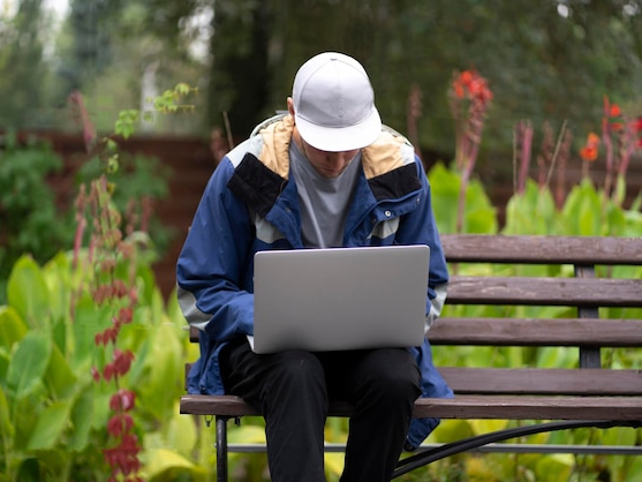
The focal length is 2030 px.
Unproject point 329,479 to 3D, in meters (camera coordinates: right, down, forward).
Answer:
(0.03, 0.80, 6.81)

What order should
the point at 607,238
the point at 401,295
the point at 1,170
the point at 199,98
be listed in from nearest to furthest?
the point at 401,295, the point at 607,238, the point at 1,170, the point at 199,98

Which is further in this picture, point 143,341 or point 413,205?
point 143,341

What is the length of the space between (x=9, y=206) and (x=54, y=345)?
16.4 feet

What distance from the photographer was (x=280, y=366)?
4846 millimetres

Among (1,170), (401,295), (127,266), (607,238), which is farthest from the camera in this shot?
(1,170)

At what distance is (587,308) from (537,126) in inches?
230

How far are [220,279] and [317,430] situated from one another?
2.30ft

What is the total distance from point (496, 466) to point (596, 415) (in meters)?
1.82

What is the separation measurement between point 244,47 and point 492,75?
6.84ft

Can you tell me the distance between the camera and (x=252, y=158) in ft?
17.3

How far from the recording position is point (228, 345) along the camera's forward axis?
5.27m

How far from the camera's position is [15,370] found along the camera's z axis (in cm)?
632

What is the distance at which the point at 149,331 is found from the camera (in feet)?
23.0

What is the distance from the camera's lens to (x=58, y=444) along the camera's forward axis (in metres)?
6.28

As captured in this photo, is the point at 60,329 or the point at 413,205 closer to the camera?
the point at 413,205

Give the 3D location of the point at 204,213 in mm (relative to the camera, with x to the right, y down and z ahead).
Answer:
(-304, -71, 5307)

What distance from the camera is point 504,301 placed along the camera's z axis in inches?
248

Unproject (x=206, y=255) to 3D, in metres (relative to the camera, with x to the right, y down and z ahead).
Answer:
(-0.30, 0.04, 5.26)

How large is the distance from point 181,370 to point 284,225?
1.83 metres

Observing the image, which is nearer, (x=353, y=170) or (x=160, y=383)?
(x=353, y=170)

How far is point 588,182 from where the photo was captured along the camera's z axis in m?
8.91

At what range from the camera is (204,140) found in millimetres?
13966
